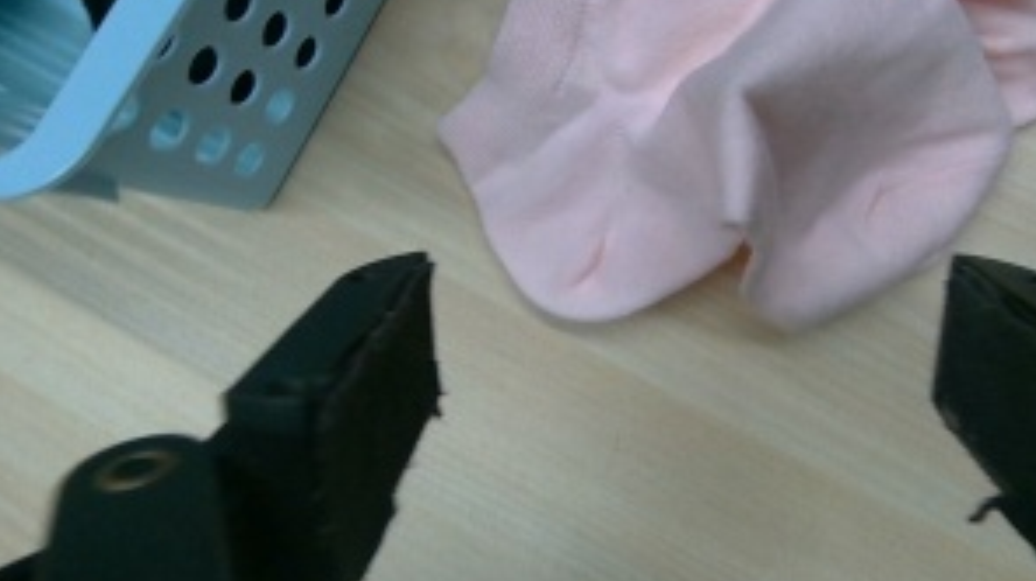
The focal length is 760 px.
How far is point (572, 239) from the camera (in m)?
0.199
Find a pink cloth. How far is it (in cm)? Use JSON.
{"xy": [771, 71], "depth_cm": 16.5}
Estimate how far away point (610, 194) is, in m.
0.200
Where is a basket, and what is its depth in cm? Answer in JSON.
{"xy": [169, 103], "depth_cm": 15.1}
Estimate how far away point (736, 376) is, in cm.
19.2
